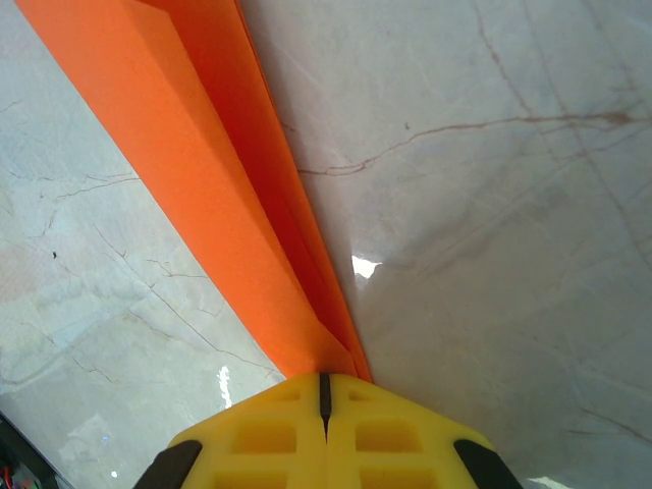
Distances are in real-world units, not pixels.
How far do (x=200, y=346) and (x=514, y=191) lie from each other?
3.89 inches

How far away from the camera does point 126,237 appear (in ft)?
0.404

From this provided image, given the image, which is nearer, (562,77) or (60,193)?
(562,77)

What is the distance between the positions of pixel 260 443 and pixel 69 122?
108 mm

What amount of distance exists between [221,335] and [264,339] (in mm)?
23

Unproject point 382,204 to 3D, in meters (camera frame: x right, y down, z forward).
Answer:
(0.011, -0.007, 0.070)

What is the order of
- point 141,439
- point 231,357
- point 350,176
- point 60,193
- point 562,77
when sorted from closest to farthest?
point 562,77
point 350,176
point 231,357
point 60,193
point 141,439

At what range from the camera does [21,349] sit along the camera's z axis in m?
0.237

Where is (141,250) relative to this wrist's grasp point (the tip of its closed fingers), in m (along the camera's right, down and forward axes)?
(-0.056, -0.034, 0.028)

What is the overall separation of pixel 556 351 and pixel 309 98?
59 mm

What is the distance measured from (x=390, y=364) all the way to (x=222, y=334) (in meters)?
0.052

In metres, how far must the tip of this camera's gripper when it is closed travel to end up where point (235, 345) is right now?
0.032

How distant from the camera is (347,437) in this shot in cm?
6.4

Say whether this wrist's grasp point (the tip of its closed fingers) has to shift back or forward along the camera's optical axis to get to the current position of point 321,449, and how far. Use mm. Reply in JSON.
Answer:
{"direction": "back", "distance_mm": 32}

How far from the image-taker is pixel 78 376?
19.5 cm

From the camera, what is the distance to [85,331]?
6.68 inches

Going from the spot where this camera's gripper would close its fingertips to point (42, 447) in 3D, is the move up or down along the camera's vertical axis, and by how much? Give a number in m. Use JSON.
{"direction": "down", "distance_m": 0.119}

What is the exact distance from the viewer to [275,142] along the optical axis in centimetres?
7.4

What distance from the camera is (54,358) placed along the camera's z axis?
0.208 m

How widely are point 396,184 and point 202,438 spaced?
52mm

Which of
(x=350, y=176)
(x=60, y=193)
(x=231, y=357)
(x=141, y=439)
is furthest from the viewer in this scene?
(x=141, y=439)

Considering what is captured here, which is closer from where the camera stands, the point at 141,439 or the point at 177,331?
the point at 177,331

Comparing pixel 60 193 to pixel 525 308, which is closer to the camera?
pixel 525 308

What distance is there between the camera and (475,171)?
60mm

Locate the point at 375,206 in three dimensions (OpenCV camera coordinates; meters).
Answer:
(0.010, -0.007, 0.071)

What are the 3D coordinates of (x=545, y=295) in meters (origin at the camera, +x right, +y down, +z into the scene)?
(0.034, 0.008, 0.060)

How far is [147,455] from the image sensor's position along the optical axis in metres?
0.180
